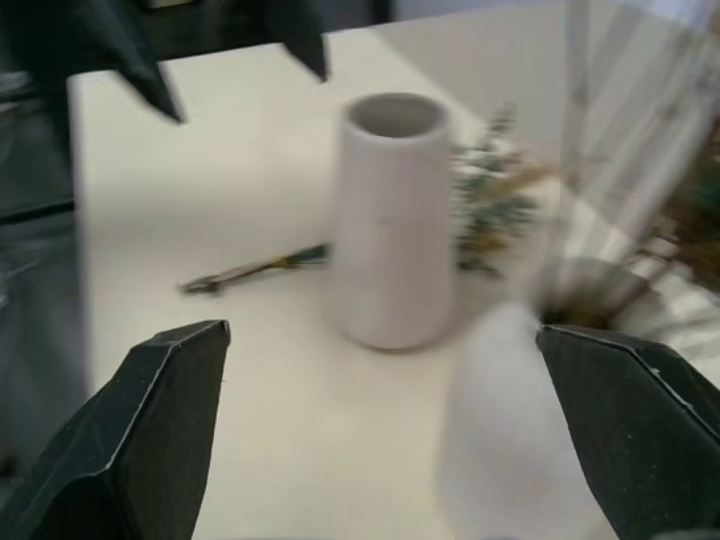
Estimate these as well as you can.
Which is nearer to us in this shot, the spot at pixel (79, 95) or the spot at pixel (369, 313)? spot at pixel (369, 313)
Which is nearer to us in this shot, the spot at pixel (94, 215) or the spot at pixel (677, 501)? spot at pixel (677, 501)
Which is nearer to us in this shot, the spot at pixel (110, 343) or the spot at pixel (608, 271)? spot at pixel (608, 271)
